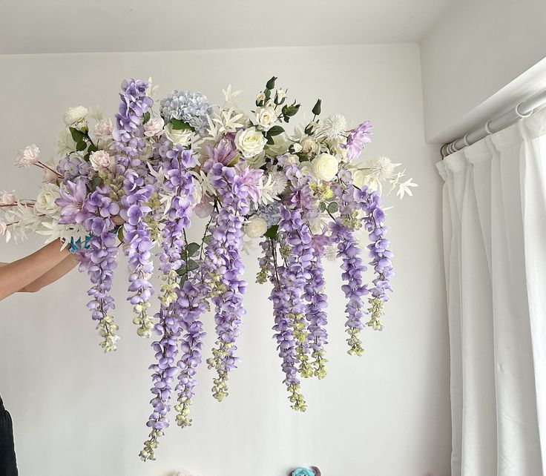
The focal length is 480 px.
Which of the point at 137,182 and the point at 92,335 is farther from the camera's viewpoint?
the point at 92,335

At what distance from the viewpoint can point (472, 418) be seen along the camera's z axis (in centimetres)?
192

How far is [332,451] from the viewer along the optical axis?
2.15 meters

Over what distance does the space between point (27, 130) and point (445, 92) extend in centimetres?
190

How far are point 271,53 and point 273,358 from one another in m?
1.43

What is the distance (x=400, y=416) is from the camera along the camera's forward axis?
217 cm

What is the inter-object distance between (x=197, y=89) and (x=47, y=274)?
3.72 ft

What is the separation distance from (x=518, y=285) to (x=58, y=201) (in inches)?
60.0

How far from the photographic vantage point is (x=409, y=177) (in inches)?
88.3

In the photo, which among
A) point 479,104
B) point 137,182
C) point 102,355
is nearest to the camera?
point 137,182

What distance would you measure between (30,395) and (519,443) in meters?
1.99

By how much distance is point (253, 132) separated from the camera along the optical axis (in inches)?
43.0

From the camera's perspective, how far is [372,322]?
1.15 metres

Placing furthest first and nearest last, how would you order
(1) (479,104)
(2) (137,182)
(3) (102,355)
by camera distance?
(3) (102,355), (1) (479,104), (2) (137,182)

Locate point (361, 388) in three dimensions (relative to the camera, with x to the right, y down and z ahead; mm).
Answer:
(402, 685, 2178)

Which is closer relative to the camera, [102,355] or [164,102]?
[164,102]

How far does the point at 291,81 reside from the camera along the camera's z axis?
2281mm

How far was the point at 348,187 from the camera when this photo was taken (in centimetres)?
116

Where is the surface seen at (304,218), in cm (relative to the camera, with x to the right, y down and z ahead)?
(8, -5, 117)

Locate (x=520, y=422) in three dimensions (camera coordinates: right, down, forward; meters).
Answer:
(0.87, 0.65, 1.70)

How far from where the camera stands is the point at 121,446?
2.12 metres

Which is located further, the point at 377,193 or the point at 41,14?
the point at 41,14

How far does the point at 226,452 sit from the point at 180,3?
1912 millimetres
